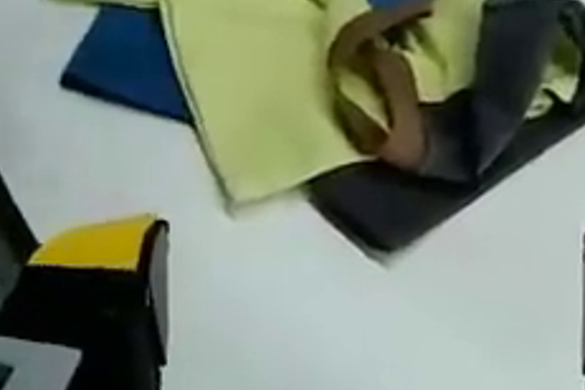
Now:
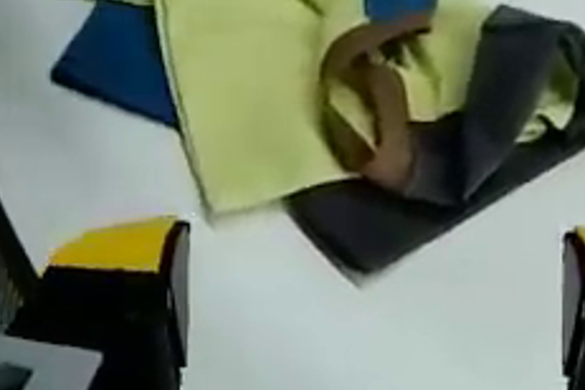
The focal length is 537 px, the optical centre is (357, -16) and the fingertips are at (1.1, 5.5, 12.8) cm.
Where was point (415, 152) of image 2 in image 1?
[427, 132]
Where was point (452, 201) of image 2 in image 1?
[466, 177]
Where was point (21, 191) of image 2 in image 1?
[35, 191]
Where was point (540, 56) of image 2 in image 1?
[542, 32]
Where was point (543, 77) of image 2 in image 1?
[545, 52]
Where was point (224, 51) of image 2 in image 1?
[231, 47]
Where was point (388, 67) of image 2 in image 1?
[394, 51]
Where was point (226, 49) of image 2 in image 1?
[233, 45]
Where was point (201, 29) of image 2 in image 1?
[206, 27]
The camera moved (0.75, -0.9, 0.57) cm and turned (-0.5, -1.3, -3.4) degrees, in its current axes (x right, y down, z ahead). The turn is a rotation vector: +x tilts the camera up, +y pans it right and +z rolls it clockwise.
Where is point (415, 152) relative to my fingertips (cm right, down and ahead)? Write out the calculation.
Match in image 1: (427, 132)
Lens distortion: too large to triangulate
Estimated depth ~ 24.9 cm
Right of the camera ~ 2.8 cm
Down from the camera ~ 8.1 cm
From the fingertips = (right, down, depth) - fingertips = (2.8, 8.1, 24.9) - (1.1, 5.5, 12.8) = (1.7, 2.6, 12.1) cm
Is that point where the fingertips would close? no
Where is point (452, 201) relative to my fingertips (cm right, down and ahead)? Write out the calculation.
Match in image 1: (466, 177)
Lens distortion: too large to triangulate
Estimated depth ~ 23.0 cm
Right of the camera ~ 4.4 cm
Down from the camera ~ 10.0 cm
From the fingertips = (right, down, depth) - fingertips = (4.4, 10.0, 23.0) - (1.1, 5.5, 12.8) = (3.3, 4.5, 10.2) cm
Is that point where the fingertips would close? no
